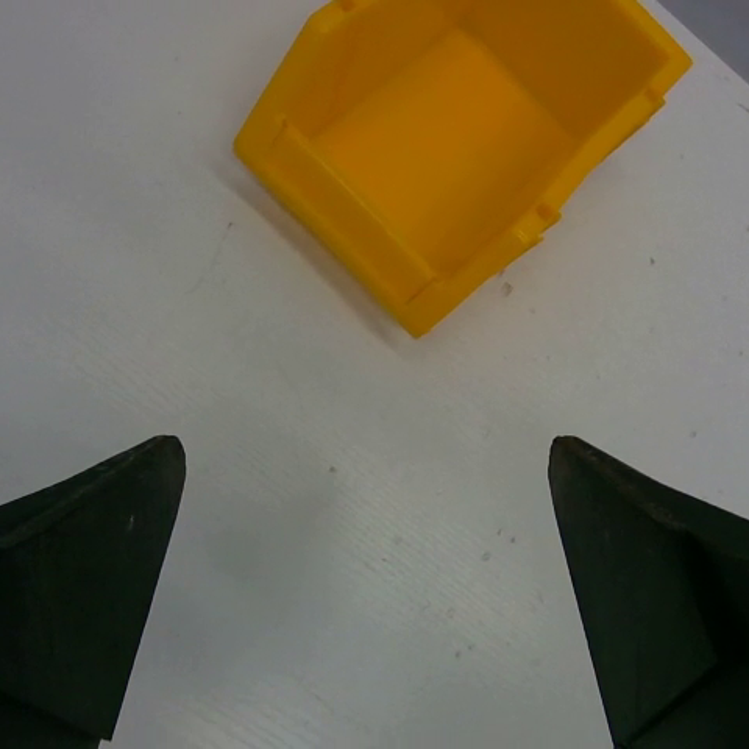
Please estimate how far the yellow-orange bin at x=426, y=131 lies ahead of the gripper tips along its pointing axis. (in cm)

roughly 23.4 cm

Sideways, where's the yellow-orange bin at x=426, y=131 compared to the fingertips? (in cm)

2.8 cm right

